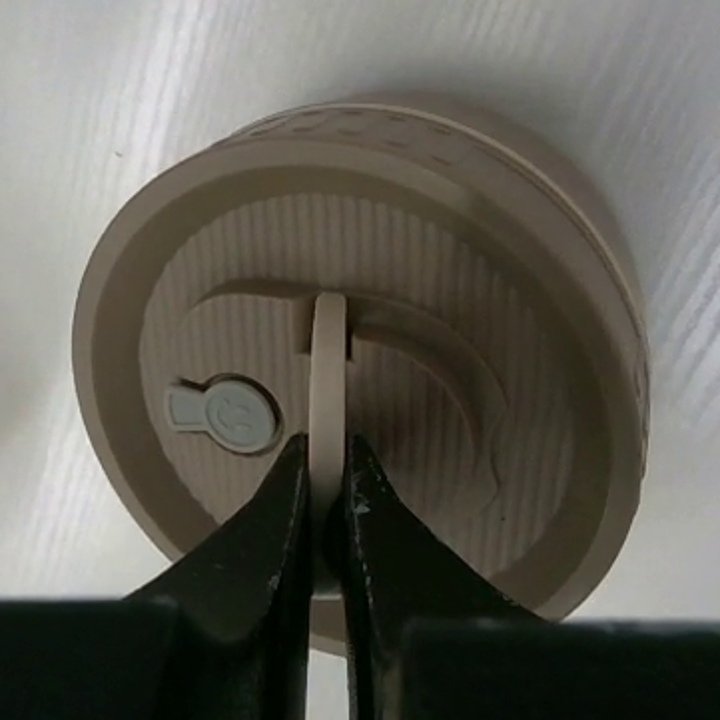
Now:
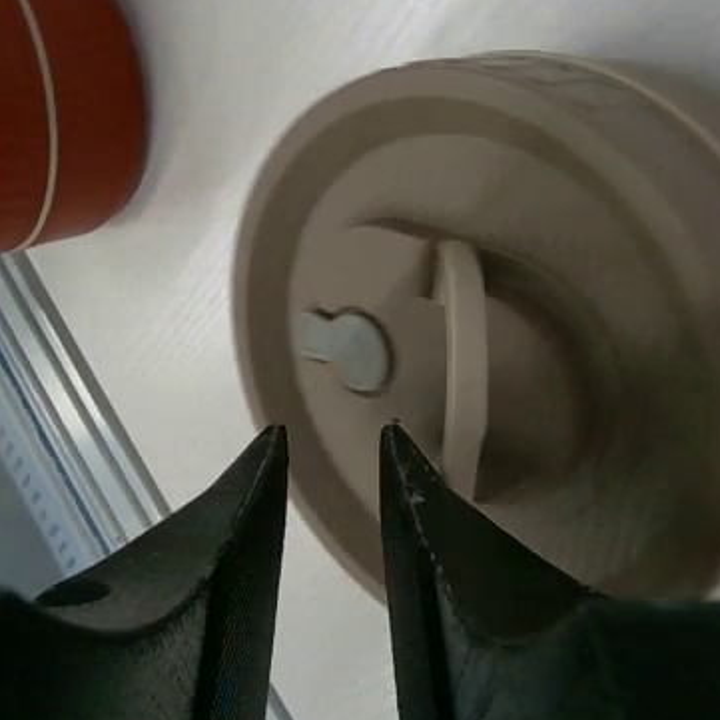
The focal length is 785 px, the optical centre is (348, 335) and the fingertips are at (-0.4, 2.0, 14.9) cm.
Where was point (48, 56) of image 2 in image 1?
out of view
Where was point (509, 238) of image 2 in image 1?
[353, 278]
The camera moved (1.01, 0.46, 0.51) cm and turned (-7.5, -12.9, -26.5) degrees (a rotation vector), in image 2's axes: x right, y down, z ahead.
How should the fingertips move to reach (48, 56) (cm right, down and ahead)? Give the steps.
Match in image 1: out of view, so can't triangulate
Depth: about 25.3 cm
Right of the camera: about -9.8 cm
Down from the camera: about -9.1 cm
Offset = (right, down, depth) - fingertips = (-9.8, -9.1, 25.3) - (-0.4, 2.0, 14.9) = (-9.4, -11.1, 10.4) cm
Would closing now pinch that exact spot? no
